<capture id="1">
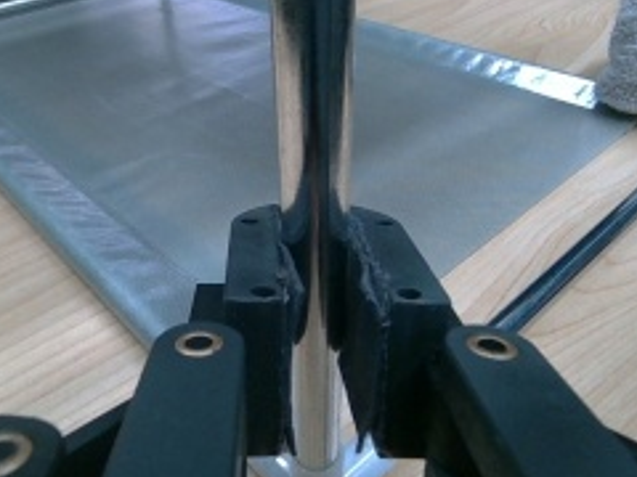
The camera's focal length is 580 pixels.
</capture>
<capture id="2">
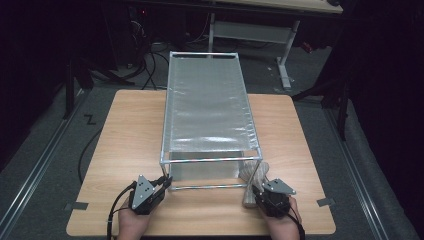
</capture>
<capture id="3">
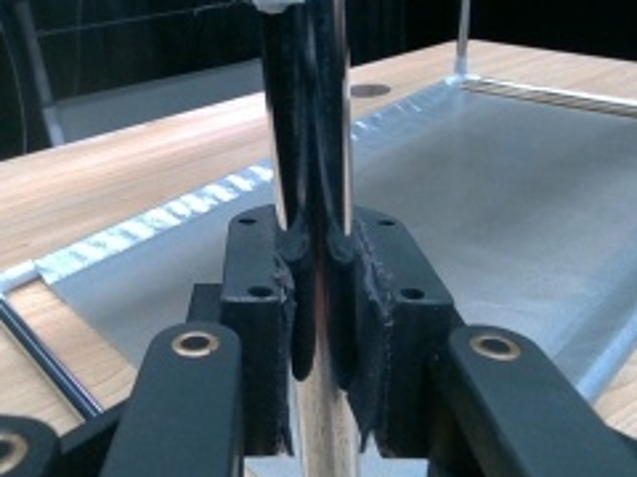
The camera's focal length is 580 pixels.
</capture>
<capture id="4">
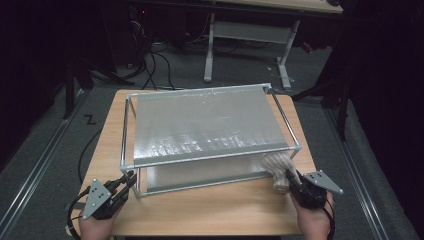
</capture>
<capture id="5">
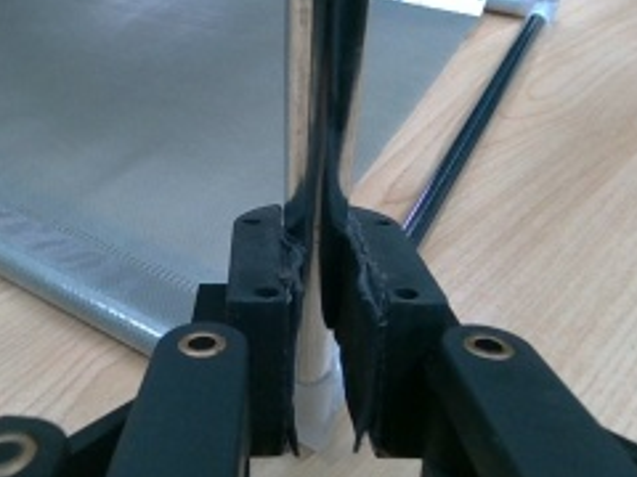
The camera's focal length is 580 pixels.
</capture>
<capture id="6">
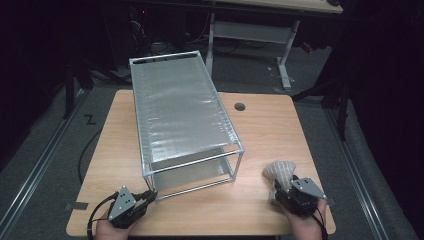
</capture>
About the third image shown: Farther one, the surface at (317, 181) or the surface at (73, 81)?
It would be the surface at (73, 81).
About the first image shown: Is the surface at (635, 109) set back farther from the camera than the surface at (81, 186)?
yes
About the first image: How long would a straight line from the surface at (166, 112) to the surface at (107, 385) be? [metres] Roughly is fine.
The distance is about 0.19 meters.
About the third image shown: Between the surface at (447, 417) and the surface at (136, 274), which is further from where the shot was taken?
The surface at (136, 274) sits farther back.
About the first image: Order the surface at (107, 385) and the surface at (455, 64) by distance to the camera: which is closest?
The closer one is the surface at (107, 385).
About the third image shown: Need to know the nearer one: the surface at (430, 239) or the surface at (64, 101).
The surface at (430, 239).
